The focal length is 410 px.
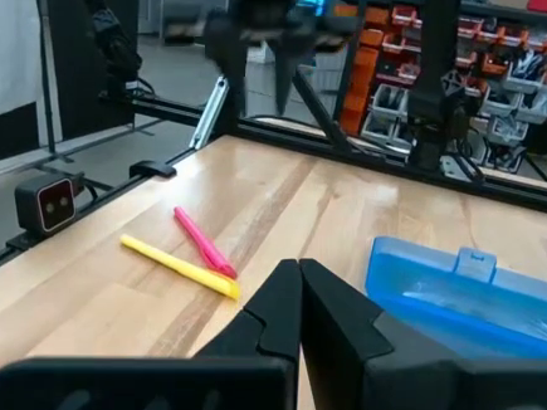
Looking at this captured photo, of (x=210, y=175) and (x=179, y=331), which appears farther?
(x=210, y=175)

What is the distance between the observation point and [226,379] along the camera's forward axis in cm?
3.5

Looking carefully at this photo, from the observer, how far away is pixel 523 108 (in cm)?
179.7

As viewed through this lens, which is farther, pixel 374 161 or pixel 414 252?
pixel 374 161

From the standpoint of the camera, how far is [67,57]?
88.48 inches

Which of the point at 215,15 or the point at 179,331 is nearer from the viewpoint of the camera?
the point at 179,331

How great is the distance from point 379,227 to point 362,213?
0.111 feet

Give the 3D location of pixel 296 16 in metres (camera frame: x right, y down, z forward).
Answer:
(0.020, -0.171, 0.370)

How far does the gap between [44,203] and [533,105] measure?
2.015 m

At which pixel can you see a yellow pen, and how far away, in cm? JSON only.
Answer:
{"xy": [177, 265], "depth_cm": 36.3}

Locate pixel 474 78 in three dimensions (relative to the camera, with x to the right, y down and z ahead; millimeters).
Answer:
(934, -589, 1924)

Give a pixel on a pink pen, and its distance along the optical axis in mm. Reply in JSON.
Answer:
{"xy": [201, 242], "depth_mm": 403}

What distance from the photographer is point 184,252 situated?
392mm

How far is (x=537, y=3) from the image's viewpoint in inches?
69.33

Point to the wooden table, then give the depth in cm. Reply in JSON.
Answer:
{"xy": [331, 215], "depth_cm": 51.5}

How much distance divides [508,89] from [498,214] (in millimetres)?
1533

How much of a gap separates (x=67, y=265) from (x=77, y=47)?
7.805 ft

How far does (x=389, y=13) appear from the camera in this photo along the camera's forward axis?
83.83 inches

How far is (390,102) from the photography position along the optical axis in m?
2.030

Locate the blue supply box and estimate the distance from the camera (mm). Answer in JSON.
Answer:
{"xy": [482, 306], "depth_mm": 388}

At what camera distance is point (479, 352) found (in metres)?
0.317
